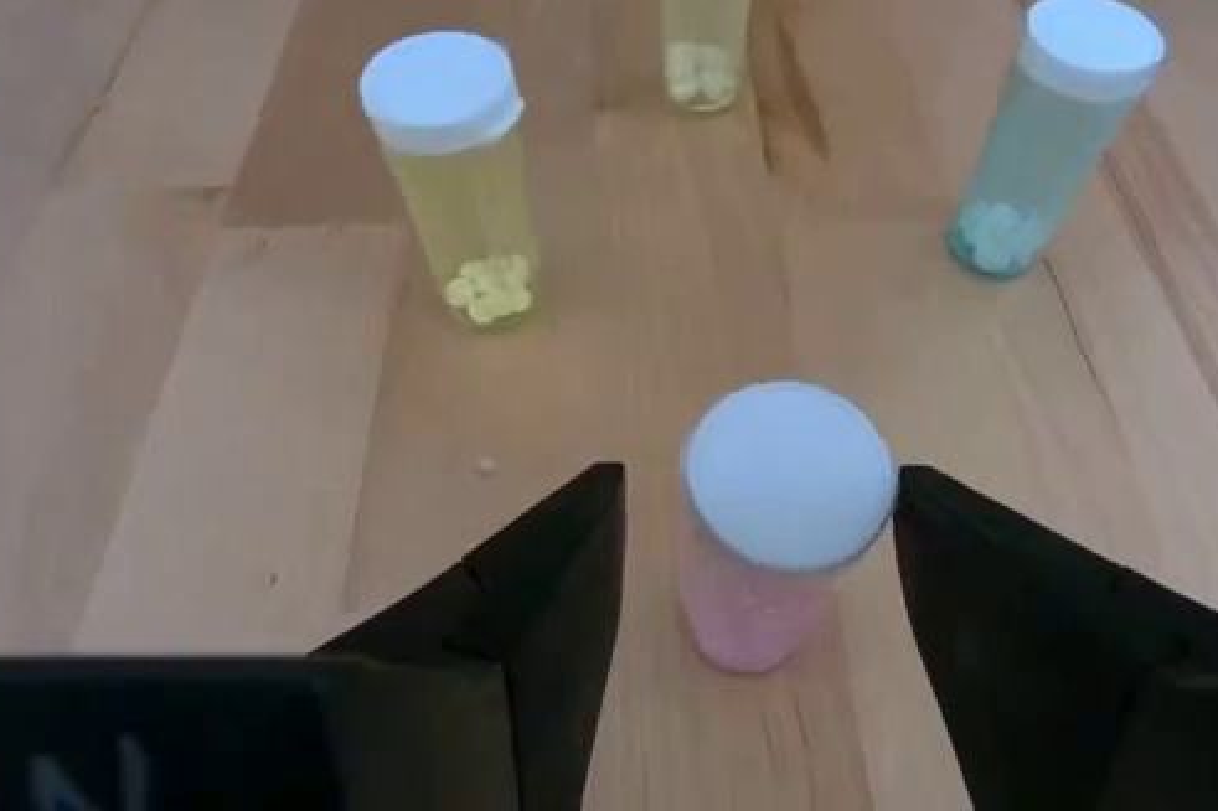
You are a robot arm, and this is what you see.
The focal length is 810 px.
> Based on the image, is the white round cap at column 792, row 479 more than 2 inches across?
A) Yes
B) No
B
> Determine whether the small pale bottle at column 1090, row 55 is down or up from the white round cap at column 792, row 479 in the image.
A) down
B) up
B
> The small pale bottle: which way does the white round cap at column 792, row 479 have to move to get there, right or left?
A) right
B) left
A
